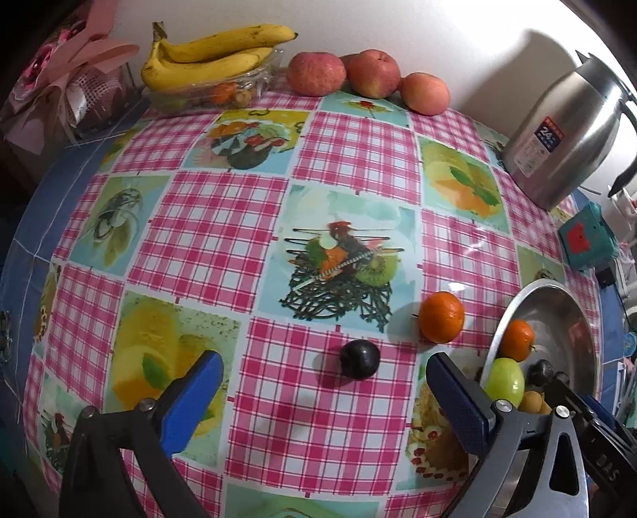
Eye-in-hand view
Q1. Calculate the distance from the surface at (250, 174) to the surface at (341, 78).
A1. Approximately 19.2 cm

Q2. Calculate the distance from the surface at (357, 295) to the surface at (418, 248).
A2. Approximately 6.8 cm

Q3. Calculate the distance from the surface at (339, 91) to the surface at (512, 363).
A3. Approximately 38.1 cm

